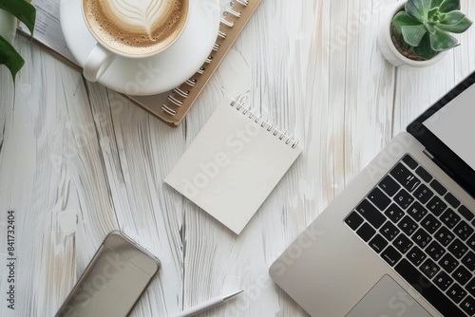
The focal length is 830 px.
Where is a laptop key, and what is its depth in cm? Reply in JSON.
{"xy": [405, 177], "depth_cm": 86.1}
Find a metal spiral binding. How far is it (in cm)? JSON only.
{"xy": [267, 122], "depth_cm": 88.2}
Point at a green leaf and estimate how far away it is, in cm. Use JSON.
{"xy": [457, 26], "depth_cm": 81.3}
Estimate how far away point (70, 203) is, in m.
0.878
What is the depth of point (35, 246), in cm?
87.5
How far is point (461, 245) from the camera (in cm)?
85.9
